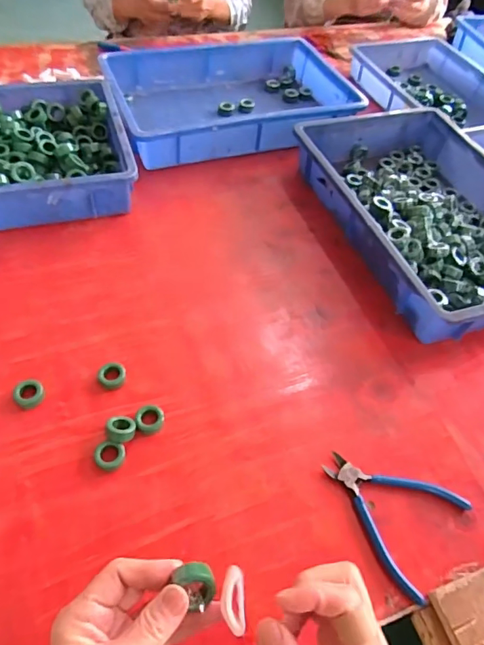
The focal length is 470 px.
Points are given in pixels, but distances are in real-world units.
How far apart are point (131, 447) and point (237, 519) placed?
0.429ft

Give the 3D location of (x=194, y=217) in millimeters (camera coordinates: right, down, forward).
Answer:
(-74, -165, 730)

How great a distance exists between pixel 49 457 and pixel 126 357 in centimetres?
14.2

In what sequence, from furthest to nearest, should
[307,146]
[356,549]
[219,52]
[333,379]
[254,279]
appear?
[219,52] > [307,146] > [254,279] > [333,379] > [356,549]

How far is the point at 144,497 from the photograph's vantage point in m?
0.464

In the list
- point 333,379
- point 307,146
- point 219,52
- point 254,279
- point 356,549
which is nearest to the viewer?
point 356,549

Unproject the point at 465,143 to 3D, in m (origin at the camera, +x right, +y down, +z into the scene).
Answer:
(0.383, -0.307, 0.799)

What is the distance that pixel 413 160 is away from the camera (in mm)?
856

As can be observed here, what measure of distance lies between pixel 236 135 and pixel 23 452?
1.934ft

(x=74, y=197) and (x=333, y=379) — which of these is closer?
(x=333, y=379)

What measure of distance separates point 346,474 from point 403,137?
0.649 m

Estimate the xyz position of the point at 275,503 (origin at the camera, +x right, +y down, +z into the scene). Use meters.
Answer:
(0.033, 0.182, 0.471)

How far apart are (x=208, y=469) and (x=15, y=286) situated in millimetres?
355

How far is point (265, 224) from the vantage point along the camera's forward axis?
0.725 metres

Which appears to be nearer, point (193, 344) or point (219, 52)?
point (193, 344)

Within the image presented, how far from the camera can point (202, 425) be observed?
519 mm

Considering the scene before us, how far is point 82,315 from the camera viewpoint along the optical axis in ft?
1.945

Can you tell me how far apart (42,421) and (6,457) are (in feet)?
0.162

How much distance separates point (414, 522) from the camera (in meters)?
0.474

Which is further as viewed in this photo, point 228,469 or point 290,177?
point 290,177

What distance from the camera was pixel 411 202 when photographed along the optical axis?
695 mm

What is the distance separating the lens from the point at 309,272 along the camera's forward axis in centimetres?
66.8

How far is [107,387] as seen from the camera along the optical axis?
533 mm
